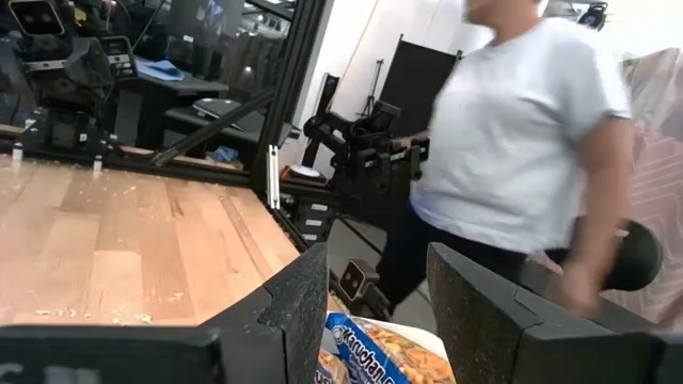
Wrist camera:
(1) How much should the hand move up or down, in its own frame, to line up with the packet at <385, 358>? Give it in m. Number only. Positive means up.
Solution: -0.114
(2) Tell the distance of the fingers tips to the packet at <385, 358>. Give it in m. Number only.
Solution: 0.135
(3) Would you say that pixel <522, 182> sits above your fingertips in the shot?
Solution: yes
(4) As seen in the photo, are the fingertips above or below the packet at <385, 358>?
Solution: above
